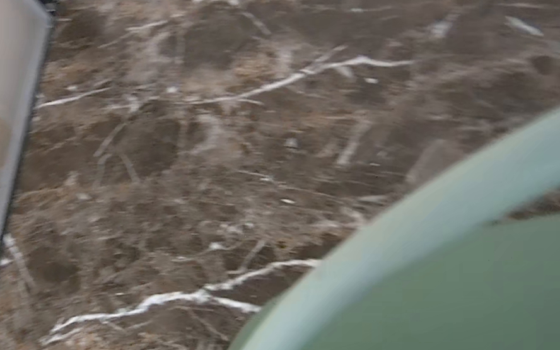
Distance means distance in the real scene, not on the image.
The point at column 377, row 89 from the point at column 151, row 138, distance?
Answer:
My estimate is 21.0 cm.
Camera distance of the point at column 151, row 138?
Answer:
Its depth is about 40.2 cm.
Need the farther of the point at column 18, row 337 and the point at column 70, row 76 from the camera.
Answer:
It's the point at column 70, row 76.
